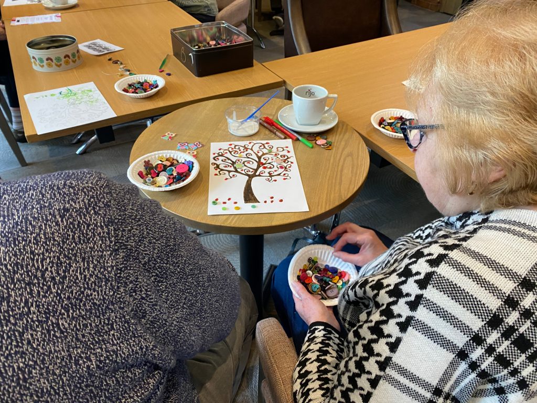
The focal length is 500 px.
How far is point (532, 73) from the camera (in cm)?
72.7
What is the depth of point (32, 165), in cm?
224.3
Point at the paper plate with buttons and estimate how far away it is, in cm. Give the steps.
Pixel: (163, 171)
Edges: (127, 175), (199, 166)
Apparent size = √((199 − 127)² + (175 − 166)²) = 73 px
Actual size ≈ 16.9 cm
Depth = focal length × actual size / apparent size = 500 × 16.9 / 73 = 115.8 cm
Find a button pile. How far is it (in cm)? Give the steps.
Pixel: (165, 171)
Edges: (138, 175), (193, 166)
Apparent size = √((193 − 138)² + (175 − 166)²) = 56 px
Actual size ≈ 12.9 cm
Depth = focal length × actual size / apparent size = 500 × 12.9 / 56 = 115.2 cm
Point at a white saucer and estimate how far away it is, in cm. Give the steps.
Pixel: (306, 128)
Edges: (277, 118), (335, 124)
Apparent size = √((335 − 277)² + (124 − 118)²) = 58 px
Actual size ≈ 15.6 cm
Depth = focal length × actual size / apparent size = 500 × 15.6 / 58 = 134.5 cm
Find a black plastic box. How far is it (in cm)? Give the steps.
Pixel: (215, 53)
Edges: (172, 44), (252, 52)
Apparent size = √((252 − 172)² + (52 − 44)²) = 80 px
Actual size ≈ 25.4 cm
Depth = focal length × actual size / apparent size = 500 × 25.4 / 80 = 158.8 cm
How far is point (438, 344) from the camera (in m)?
0.746
